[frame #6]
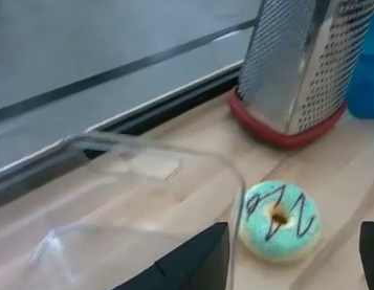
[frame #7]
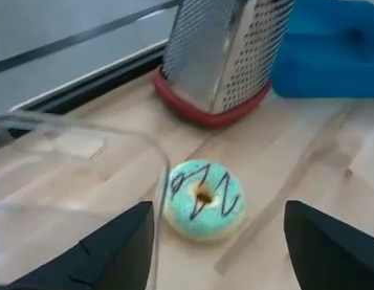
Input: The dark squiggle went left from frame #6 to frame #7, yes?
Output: yes
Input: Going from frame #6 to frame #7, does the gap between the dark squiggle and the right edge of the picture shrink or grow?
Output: grow
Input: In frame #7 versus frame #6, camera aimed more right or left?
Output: right
